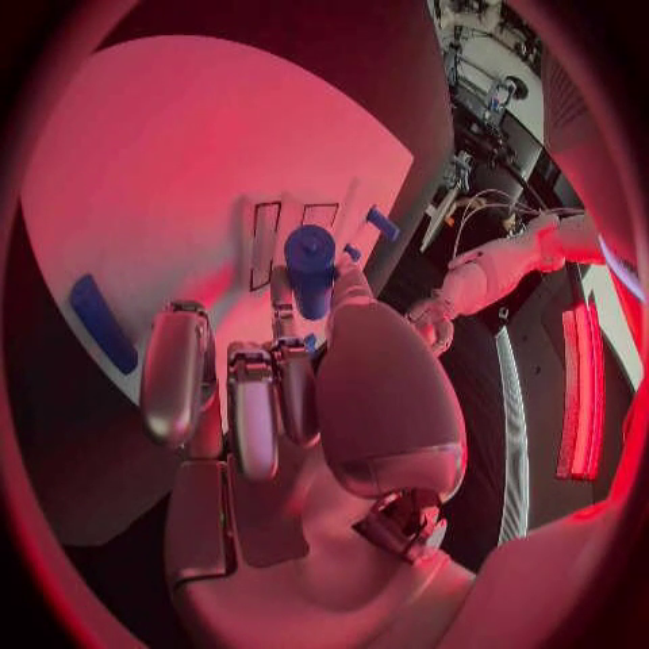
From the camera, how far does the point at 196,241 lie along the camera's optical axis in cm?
8.6

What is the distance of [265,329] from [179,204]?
14.7cm

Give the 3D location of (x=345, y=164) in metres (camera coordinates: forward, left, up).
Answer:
(0.139, -0.022, 0.113)

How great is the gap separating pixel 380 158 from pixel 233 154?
0.168 m

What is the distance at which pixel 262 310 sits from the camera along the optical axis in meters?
0.179

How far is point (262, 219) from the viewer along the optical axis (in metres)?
0.101

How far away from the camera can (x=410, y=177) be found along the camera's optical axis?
0.271 m

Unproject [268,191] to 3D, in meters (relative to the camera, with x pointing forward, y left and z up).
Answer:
(0.104, 0.034, 0.068)

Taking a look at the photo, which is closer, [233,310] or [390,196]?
[233,310]

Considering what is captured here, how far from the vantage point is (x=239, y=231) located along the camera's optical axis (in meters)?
0.107

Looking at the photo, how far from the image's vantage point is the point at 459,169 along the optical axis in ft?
2.741

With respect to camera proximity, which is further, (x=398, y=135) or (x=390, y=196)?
(x=390, y=196)

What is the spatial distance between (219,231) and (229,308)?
58mm

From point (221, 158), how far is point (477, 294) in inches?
19.55

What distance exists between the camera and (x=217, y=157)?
0.223 feet

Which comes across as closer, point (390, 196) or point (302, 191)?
point (302, 191)

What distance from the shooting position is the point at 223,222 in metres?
0.094

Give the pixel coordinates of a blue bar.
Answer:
(102, 323)
